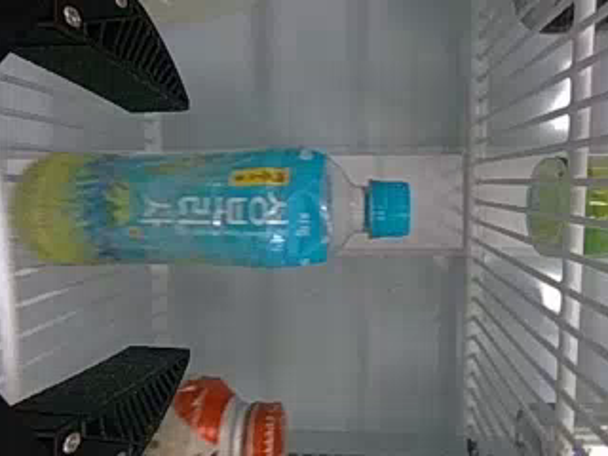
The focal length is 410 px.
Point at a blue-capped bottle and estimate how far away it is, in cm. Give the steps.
Position in the image: (263, 208)
Endpoints: (14, 208), (409, 208)
Size in pixels = 409 - 14 = 395 px
Actual size ≈ 20.0 cm
Depth = focal length × actual size / size in pixels = 410 × 20.0 / 395 = 20.8 cm
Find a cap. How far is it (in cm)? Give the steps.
Position in the image: (388, 194)
Endpoints: (388, 183), (388, 236)
Size in pixels = 236 - 183 = 53 px
Actual size ≈ 2.8 cm
Depth = focal length × actual size / size in pixels = 410 × 2.8 / 53 = 21.7 cm
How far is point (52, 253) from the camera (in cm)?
21.2
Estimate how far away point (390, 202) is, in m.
0.214
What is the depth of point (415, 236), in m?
0.371
